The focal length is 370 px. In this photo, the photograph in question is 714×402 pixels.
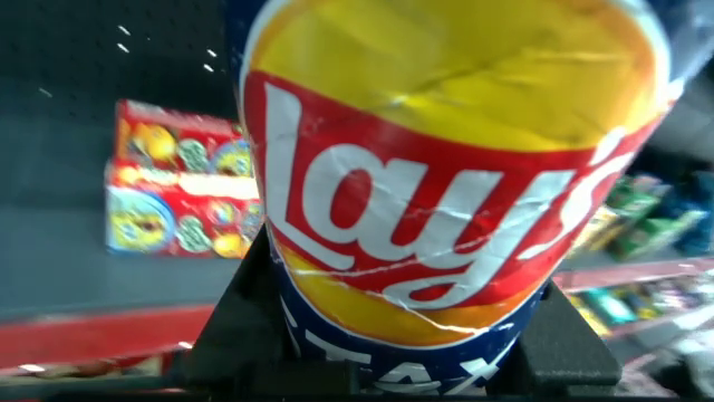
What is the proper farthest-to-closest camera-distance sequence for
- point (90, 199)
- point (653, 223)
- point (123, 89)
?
point (653, 223) → point (123, 89) → point (90, 199)

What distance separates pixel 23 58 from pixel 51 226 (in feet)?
0.757

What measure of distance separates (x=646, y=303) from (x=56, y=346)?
2.007 metres

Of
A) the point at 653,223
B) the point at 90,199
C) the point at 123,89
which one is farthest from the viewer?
the point at 653,223

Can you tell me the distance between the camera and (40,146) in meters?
0.434

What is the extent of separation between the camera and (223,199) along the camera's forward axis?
37.1cm

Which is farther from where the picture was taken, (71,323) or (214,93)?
(214,93)

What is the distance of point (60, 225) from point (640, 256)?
1.180 metres

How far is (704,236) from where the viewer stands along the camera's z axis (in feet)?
3.331

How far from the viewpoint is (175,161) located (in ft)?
1.494

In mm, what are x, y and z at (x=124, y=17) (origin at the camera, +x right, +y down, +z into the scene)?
(-288, -226, 458)

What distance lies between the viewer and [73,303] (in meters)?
0.319

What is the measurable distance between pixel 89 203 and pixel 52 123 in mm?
152

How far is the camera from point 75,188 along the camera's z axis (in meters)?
0.410

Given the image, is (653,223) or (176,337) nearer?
(176,337)

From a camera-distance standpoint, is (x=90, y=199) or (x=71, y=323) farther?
(x=90, y=199)

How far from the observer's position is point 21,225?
35.2 centimetres

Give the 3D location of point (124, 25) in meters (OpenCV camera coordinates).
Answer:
(-0.291, -0.219, 0.463)

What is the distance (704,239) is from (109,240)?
4.624ft

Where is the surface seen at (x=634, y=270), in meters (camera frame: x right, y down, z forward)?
(0.700, 0.185, 0.890)

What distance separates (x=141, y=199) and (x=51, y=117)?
10.26 inches

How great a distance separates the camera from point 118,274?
0.357m

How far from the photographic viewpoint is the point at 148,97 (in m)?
0.541
